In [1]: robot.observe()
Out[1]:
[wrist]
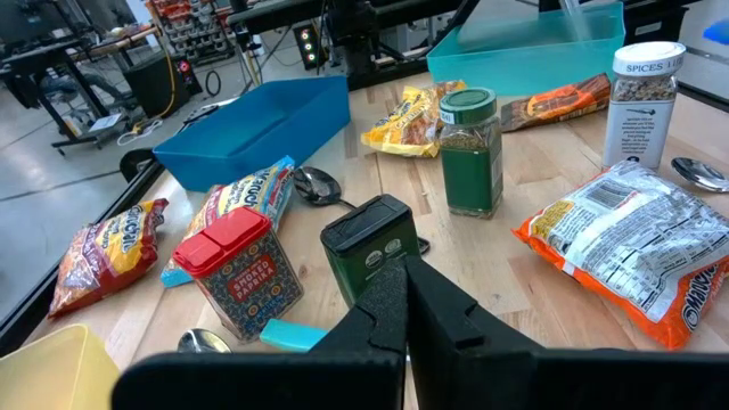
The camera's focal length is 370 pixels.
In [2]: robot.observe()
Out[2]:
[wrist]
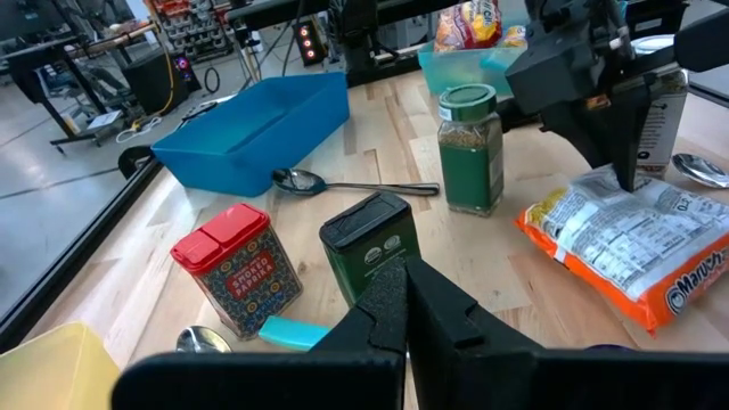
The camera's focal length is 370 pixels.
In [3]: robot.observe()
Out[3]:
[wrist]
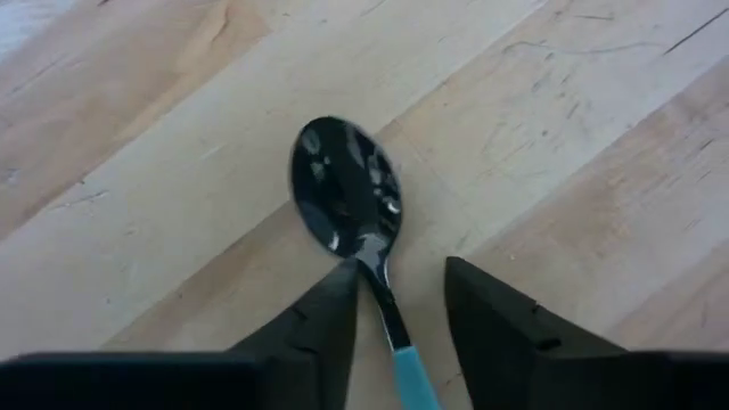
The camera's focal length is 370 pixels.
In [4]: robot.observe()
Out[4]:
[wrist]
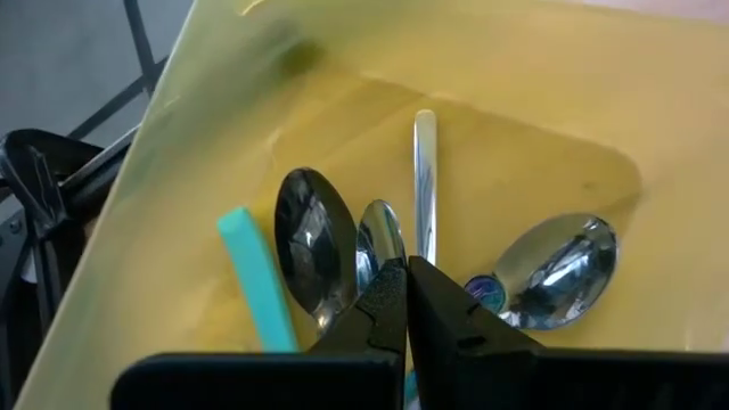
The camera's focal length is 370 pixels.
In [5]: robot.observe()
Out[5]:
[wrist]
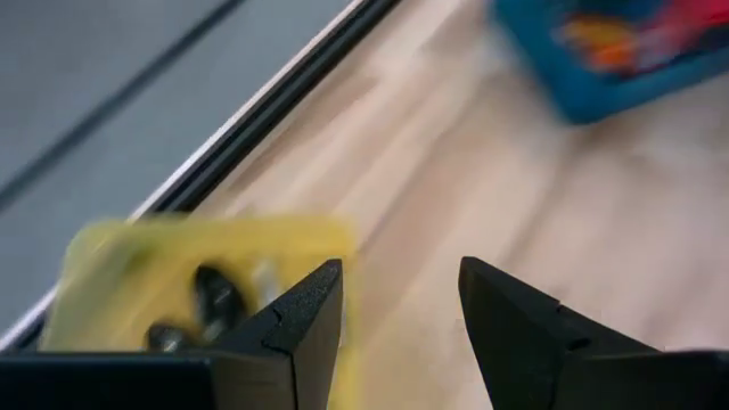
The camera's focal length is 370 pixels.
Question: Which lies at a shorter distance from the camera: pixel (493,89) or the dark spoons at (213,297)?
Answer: The closer one is the dark spoons at (213,297).

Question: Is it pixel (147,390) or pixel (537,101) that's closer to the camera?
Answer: It's pixel (147,390).

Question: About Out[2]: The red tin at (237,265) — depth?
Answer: I'd say 25.8 cm.

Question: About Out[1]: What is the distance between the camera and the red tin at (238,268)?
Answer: Maybe 25.8 cm.

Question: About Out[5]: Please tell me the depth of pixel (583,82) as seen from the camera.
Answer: I'd estimate 30.0 cm.

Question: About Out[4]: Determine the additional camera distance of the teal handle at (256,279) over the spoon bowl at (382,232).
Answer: 3.8 cm.

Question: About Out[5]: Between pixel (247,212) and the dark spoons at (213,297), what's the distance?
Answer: About 7.2 cm apart.

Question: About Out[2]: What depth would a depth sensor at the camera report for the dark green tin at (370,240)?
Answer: Somewhere near 22.9 cm.

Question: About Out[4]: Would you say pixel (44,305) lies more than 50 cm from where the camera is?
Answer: Nope

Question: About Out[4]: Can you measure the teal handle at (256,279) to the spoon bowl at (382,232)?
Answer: Straight line: 7.1 cm.

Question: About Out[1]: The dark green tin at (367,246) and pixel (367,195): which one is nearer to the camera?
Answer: The dark green tin at (367,246), by the look of it.

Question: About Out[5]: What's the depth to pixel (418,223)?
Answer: 29.2 cm, roughly.

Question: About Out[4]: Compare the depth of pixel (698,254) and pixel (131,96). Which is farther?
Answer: Pixel (131,96) is farther.

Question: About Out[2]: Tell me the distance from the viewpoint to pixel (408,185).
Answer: Looks like 39.4 cm.

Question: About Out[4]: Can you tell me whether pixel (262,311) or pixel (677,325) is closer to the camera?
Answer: Pixel (677,325), it seems.

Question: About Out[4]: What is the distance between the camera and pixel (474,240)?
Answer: Its depth is about 15.3 cm.

